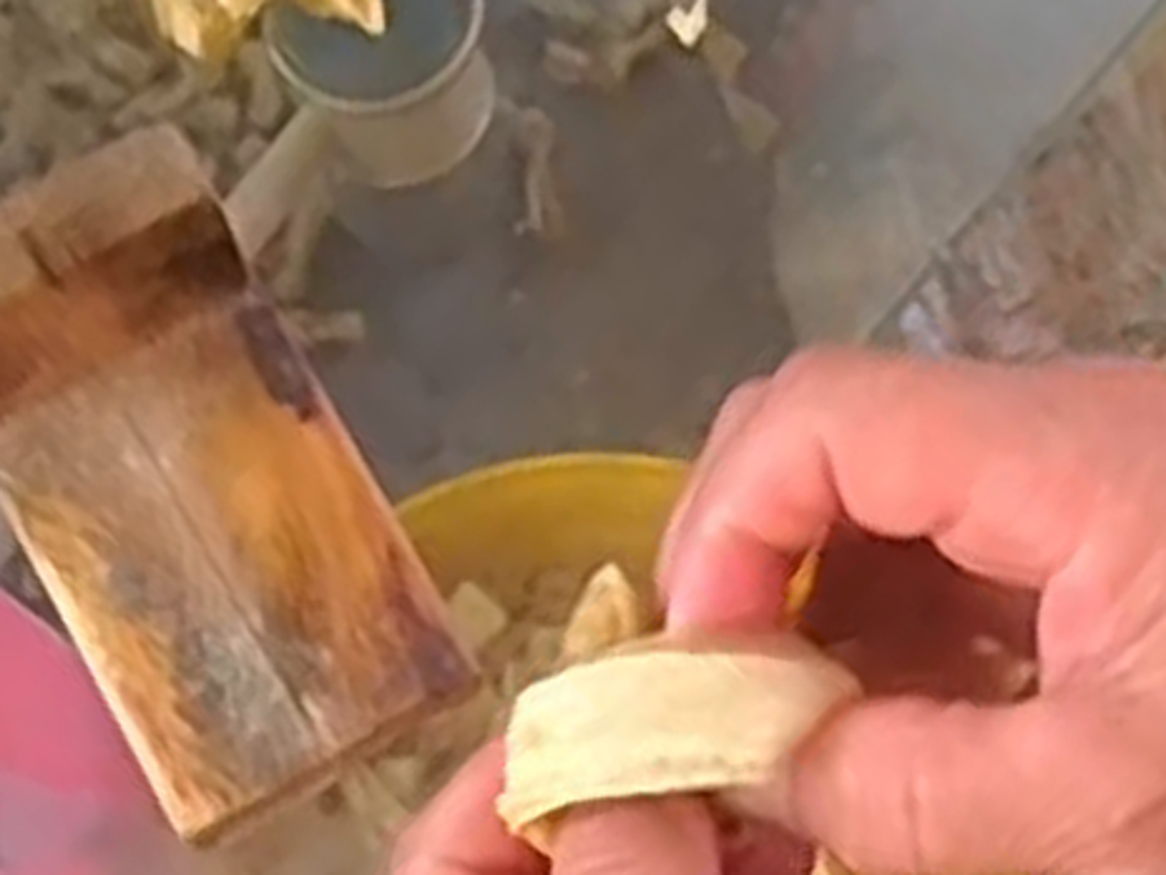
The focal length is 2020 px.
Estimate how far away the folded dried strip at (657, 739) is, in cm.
26.4
